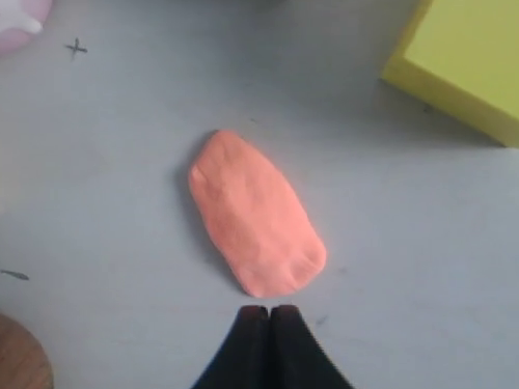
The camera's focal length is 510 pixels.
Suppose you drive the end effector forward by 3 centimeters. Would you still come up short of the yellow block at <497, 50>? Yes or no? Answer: Yes.
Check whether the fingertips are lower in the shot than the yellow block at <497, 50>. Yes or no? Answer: Yes.
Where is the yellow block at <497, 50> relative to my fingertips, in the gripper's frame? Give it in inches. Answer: Right: 2.7 inches; up: 2.4 inches; forward: 2.3 inches.
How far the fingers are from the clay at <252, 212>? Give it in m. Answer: Around 0.098 meters.
